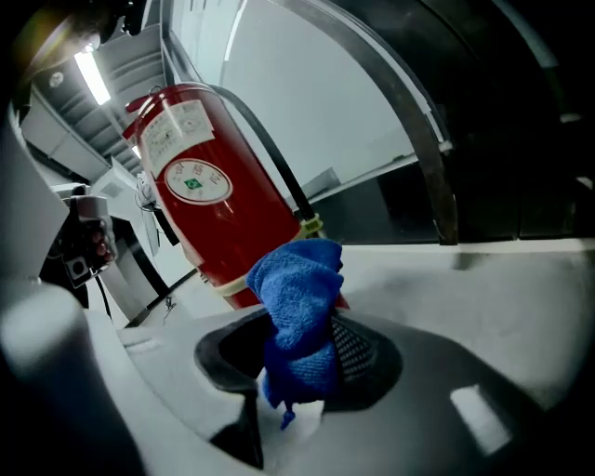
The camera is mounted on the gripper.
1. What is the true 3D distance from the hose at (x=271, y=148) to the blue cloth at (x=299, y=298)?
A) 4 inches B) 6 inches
B)
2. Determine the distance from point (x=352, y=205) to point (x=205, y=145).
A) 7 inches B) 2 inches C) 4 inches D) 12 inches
D)
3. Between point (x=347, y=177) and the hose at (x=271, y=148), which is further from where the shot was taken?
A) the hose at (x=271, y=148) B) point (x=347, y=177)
B)
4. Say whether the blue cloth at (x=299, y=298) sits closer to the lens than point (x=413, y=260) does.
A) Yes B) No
A)
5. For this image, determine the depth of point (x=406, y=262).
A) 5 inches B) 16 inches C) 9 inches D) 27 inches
C)
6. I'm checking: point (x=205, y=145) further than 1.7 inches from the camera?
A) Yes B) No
A)
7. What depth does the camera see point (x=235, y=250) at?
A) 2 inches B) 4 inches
B)
